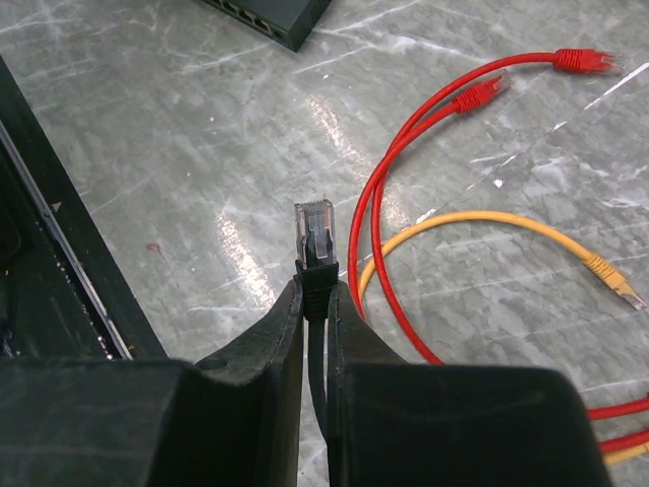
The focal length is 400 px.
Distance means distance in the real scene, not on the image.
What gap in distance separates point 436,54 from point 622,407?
25.6 centimetres

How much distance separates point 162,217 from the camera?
291 millimetres

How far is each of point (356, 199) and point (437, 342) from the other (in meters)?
0.11

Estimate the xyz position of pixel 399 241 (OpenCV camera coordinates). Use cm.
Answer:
(4.4, 0.0, 26.5)

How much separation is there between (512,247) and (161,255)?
0.24 meters

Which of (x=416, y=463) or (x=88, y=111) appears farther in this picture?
(x=88, y=111)

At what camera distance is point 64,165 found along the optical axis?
0.31m

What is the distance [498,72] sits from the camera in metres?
0.27

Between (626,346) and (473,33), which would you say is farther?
(473,33)

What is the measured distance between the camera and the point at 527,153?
0.27 meters

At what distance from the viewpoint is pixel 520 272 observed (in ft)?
0.84

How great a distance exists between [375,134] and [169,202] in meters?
0.16

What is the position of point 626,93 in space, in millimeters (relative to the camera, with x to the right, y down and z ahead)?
(195, -98, 262)

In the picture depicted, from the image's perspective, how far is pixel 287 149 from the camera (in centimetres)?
28.6

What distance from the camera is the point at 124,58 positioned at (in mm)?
312

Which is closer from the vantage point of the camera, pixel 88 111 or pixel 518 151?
pixel 518 151

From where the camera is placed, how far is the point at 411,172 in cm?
27.3
